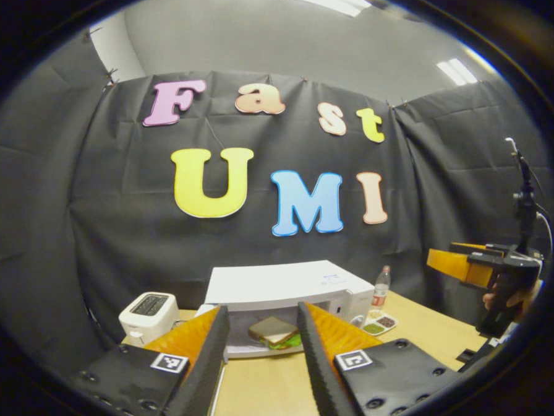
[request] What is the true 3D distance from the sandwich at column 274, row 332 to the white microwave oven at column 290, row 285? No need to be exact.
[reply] 195 mm
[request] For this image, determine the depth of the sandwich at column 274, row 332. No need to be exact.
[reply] 480 mm
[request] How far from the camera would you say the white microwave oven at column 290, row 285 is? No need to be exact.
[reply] 482 mm
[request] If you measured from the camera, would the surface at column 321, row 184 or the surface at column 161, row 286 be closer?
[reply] the surface at column 161, row 286
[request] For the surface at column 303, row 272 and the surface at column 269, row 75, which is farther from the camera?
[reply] the surface at column 269, row 75
